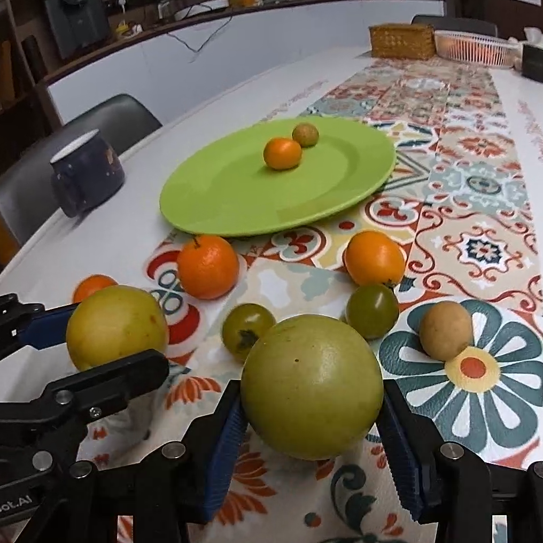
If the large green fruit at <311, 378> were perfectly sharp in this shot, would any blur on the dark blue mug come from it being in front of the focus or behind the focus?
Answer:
behind the focus
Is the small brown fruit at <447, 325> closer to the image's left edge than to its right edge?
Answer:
no
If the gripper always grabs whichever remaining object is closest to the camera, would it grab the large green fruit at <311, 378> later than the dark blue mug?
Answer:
no
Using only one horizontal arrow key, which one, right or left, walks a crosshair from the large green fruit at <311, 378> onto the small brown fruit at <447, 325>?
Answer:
right
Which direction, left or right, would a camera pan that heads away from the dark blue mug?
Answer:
right
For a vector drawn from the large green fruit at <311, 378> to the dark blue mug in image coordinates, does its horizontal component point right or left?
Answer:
left
